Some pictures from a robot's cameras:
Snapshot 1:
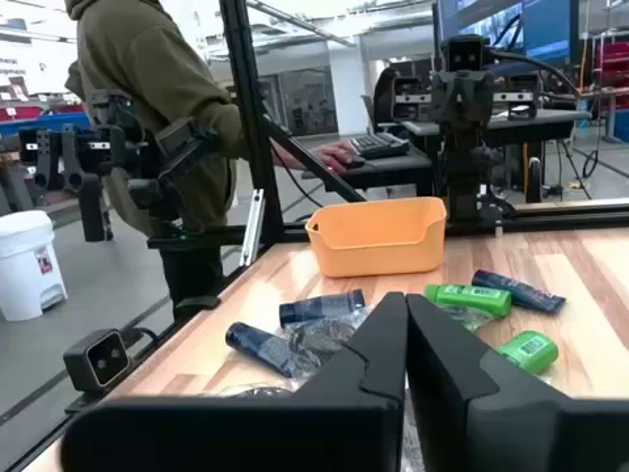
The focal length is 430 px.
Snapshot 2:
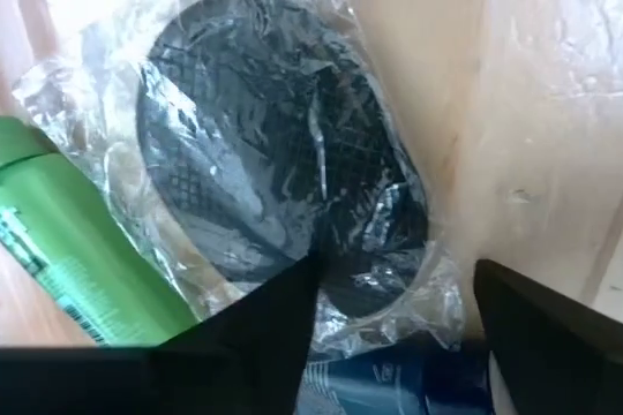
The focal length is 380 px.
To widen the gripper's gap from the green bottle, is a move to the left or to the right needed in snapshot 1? left
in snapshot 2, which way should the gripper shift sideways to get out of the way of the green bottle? right
